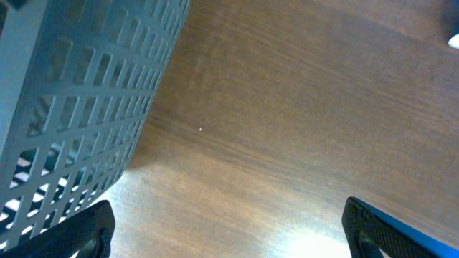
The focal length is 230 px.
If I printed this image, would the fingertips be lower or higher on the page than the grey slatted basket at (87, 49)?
lower
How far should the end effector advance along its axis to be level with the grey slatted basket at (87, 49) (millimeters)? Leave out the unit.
90
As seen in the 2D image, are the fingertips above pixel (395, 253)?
yes
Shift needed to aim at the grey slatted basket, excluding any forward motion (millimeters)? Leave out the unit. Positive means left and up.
[+94, +53]
